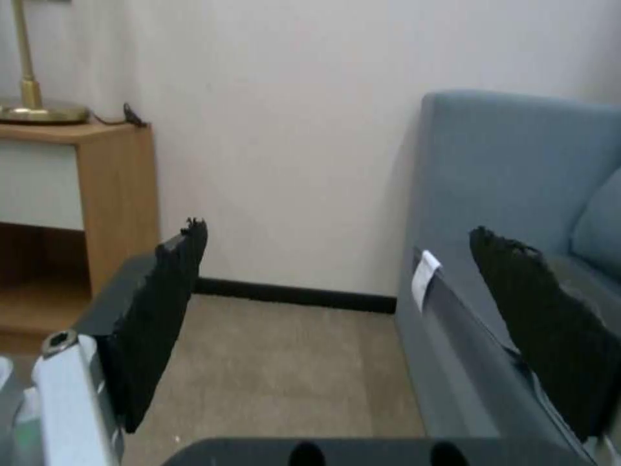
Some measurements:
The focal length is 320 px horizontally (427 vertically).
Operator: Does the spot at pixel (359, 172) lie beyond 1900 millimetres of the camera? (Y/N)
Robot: N
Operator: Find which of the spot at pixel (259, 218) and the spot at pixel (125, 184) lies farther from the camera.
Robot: The spot at pixel (259, 218) is further.
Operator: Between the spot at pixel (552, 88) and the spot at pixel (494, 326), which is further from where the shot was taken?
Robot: Looks like the spot at pixel (552, 88).
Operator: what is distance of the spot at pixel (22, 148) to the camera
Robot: Approximately 674 millimetres.
